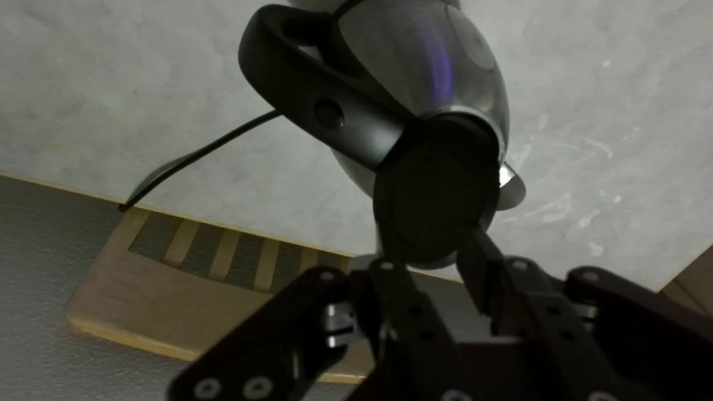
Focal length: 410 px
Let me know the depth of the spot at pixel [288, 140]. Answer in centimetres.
50.2 cm
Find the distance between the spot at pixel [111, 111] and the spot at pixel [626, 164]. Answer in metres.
0.655 m
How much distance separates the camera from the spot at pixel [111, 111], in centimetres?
46.8 cm
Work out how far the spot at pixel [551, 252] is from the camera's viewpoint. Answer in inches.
25.6 in
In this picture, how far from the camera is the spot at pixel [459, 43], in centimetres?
28.9 cm
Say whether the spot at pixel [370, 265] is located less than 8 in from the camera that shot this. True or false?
true
